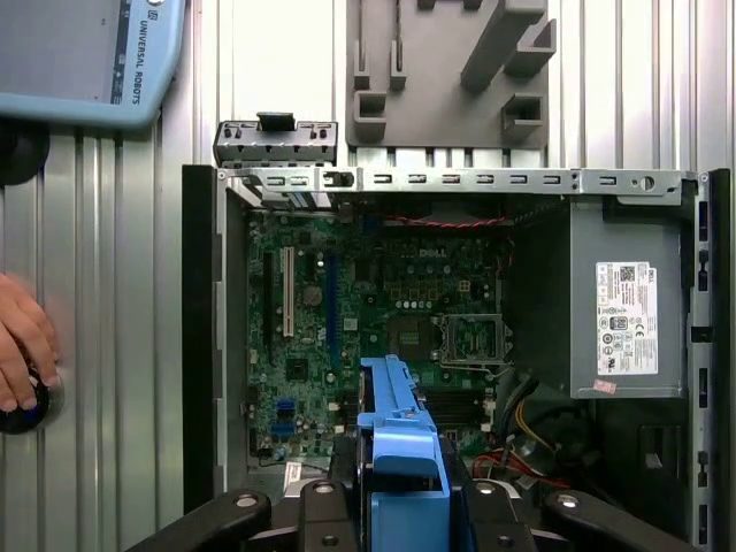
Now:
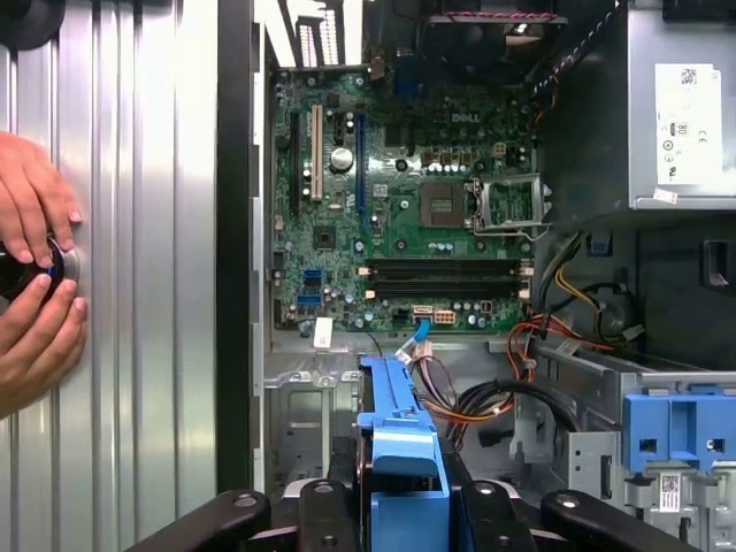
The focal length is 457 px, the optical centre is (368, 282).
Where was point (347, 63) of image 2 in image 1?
[318, 205]
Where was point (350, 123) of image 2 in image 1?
[320, 263]
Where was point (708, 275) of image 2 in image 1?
[645, 456]
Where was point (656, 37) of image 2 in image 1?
[596, 236]
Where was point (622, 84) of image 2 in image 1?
[567, 277]
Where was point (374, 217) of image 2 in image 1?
[344, 350]
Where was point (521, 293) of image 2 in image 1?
[483, 427]
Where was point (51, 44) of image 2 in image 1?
[36, 179]
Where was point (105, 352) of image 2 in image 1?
[88, 474]
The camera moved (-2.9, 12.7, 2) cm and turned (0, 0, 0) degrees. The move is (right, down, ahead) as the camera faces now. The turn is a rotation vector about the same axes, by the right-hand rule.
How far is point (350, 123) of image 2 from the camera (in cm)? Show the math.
Match in image 1: (320, 263)
Lens distortion: small
Corrected for the turn = (320, 263) rotated by (0, 0, 0) degrees = (320, 263)
Disparity in y = 263 − 123 = 140 px
Pixels from centre = 263 − 282 = -19 px
Depth = (focal length × move down − pixels from centre × move ahead) ÷ disparity = (457 × 12.7 − (-19) × 2) ÷ 140 = (5803.9 − (-38)) ÷ 140 = 5841.9 ÷ 140 = 41.7 cm
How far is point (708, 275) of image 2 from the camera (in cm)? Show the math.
Match in image 1: (645, 456)
Lens distortion: small
Corrected for the turn = (645, 456) rotated by (0, 0, 0) degrees = (645, 456)
Disparity in y = 456 − 275 = 181 px
Pixels from centre = 456 − 282 = 174 px
Depth = (focal length × move down − pixels from centre × move ahead) ÷ disparity = (457 × 12.7 − 174 × 2) ÷ 181 = (5803.9 − 348) ÷ 181 = 5455.9 ÷ 181 = 30.1 cm
